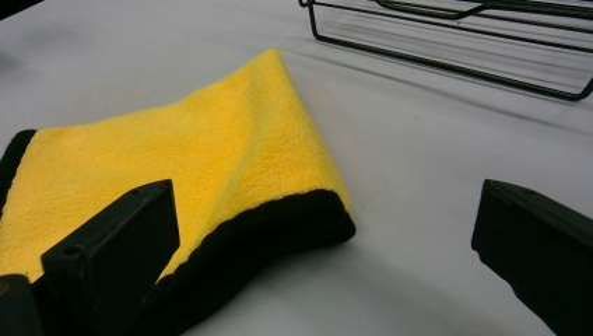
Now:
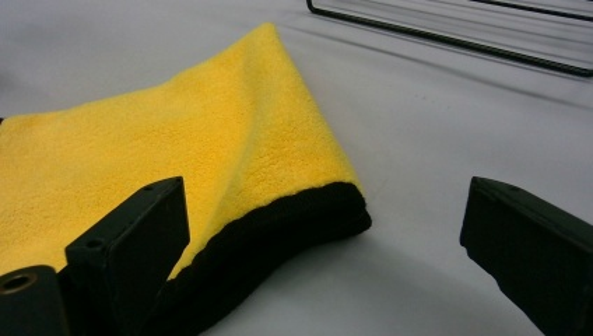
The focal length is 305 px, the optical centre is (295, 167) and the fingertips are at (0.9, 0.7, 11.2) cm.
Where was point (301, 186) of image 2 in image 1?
[287, 192]
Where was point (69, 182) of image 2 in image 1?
[88, 187]
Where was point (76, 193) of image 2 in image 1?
[93, 197]
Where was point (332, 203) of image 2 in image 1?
[313, 207]
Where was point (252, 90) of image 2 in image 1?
[254, 108]
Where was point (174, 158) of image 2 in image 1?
[181, 168]
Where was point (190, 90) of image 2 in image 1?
[200, 108]
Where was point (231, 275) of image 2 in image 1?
[223, 272]
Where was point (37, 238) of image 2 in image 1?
[56, 235]
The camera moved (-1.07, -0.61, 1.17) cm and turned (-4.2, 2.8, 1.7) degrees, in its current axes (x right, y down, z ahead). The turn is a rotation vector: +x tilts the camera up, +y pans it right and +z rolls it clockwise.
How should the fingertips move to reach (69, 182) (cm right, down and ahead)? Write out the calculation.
In image 1: (88, 187)
Lens distortion: small
With the camera's turn undone = (88, 187) rotated by (4.2, -2.8, -1.7) degrees = (67, 171)
Shift in y = 171 − 182 = -11 px
Pixels from centre = 171 − 167 = 4 px
Depth = (focal length × move down − pixels from centre × move ahead) ÷ shift = (305 × (-0.61) − 4 × 1.17) ÷ (-11) = (-186.05 − 4.68) ÷ (-11) = -190.73 ÷ (-11) = 17.3 cm
Right of the camera ≈ -13.0 cm
Down from the camera ≈ 0.9 cm
From the fingertips = (right, down, depth) − fingertips = (-13.0, 0.9, 17.3) − (0.9, 0.7, 11.2) = (-13.9, 0.2, 6.1) cm
Would the fingertips close on that exact spot? no
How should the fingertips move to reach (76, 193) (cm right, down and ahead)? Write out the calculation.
In image 1: (93, 197)
Lens distortion: small, but the point shifts too little to triangulate reliably
Depth by eye ≈ 16.4 cm
Right of the camera = (x − centre x) × depth ÷ focal length = (76 − 295) × 16.4 ÷ 305 = -11.8 cm
Down from the camera = (y − centre y) × depth ÷ focal length = (193 − 167) × 16.4 ÷ 305 = 1.4 cm
From the fingertips = (right, down, depth) − fingertips = (-11.8, 1.4, 16.4) − (0.9, 0.7, 11.2) = (-12.7, 0.7, 5.2) cm
Would the fingertips close on that exact spot? no
